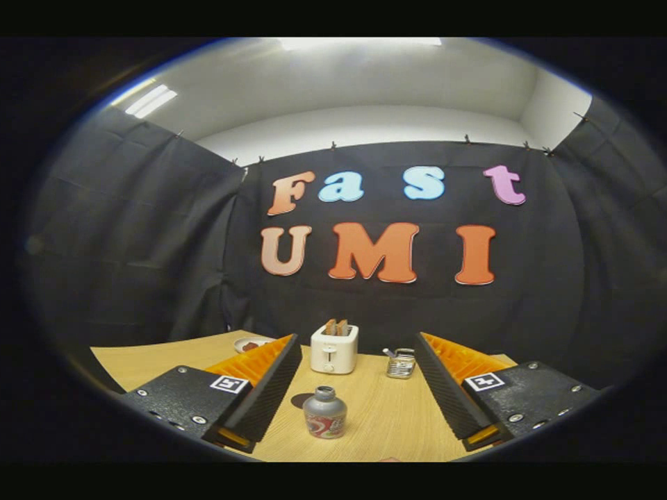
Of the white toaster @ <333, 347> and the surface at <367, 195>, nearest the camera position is the white toaster @ <333, 347>.
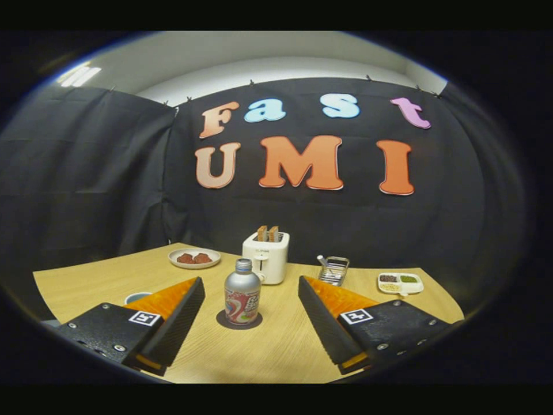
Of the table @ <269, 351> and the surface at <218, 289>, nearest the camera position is the table @ <269, 351>.
